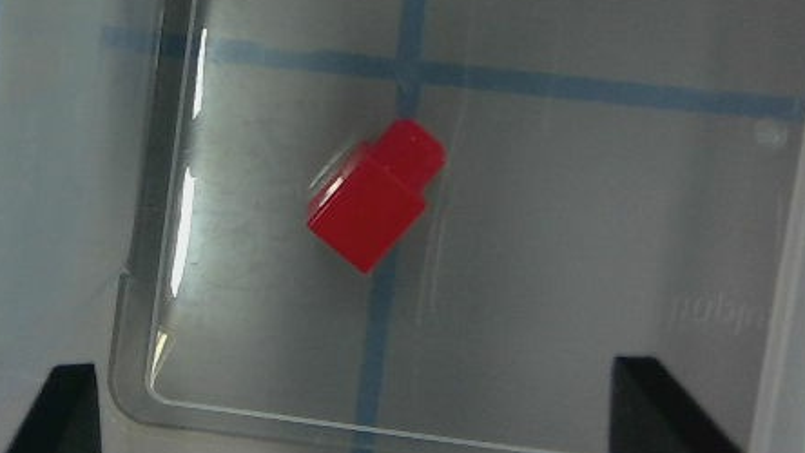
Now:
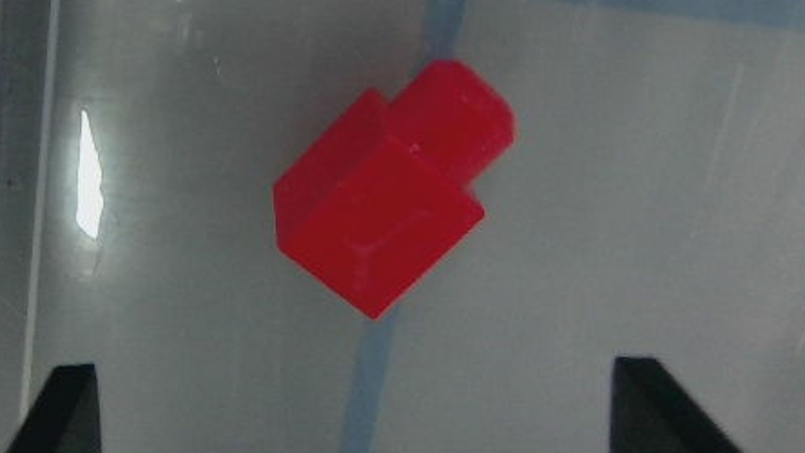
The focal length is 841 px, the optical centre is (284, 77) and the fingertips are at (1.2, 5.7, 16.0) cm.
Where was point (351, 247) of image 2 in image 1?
[350, 228]
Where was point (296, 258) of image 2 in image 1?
[320, 235]
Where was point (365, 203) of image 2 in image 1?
[357, 199]
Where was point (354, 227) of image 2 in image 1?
[352, 215]
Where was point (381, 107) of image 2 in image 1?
[367, 148]
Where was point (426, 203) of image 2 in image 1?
[393, 200]
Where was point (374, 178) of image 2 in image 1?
[361, 183]
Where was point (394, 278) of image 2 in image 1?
[376, 245]
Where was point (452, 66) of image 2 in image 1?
[407, 122]
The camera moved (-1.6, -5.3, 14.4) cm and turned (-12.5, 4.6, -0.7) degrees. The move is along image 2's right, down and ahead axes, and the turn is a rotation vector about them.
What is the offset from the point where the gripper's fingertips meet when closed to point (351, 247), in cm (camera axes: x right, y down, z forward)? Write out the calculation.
Match in image 1: (350, 228)
Lens distortion: small
With the camera's turn undone = (350, 228) rotated by (12.5, -4.6, 0.7) degrees = (281, 43)
Parallax in y = 43 - 247 = -204 px
Pixels from centre = 43 - 77 = -34 px
Depth = (focal length * move down - pixels from centre * move ahead) / parallax = (841 * (-5.3) - (-34) * 14.4) / (-204) = (-4457.3 - (-489.6)) / (-204) = -3967.7 / (-204) = 19.4 cm
Right of the camera = (x - centre x) * depth / focal length = (351 - 284) * 19.4 / 841 = 1.5 cm
Down from the camera = (y - centre y) * depth / focal length = (247 - 77) * 19.4 / 841 = 3.9 cm
Offset = (right, down, depth) - fingertips = (1.5, 3.9, 19.4) - (1.2, 5.7, 16.0) = (0.3, -1.8, 3.4) cm
Between the fingers? no
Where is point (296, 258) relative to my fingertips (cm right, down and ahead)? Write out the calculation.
Match in image 1: (320, 235)
Lens distortion: small
With the camera's turn undone = (320, 235) rotated by (12.5, -4.6, 0.7) degrees = (251, 50)
Parallax in y = 50 - 258 = -208 px
Pixels from centre = 50 - 77 = -27 px
Depth = (focal length * move down - pixels from centre * move ahead) / parallax = (841 * (-5.3) - (-27) * 14.4) / (-208) = (-4457.3 - (-388.8)) / (-208) = -4068.5 / (-208) = 19.6 cm
Right of the camera = (x - centre x) * depth / focal length = (296 - 284) * 19.6 / 841 = 0.3 cm
Down from the camera = (y - centre y) * depth / focal length = (258 - 77) * 19.6 / 841 = 4.2 cm
Offset = (right, down, depth) - fingertips = (0.3, 4.2, 19.6) - (1.2, 5.7, 16.0) = (-0.9, -1.5, 3.6) cm
Between the fingers? no
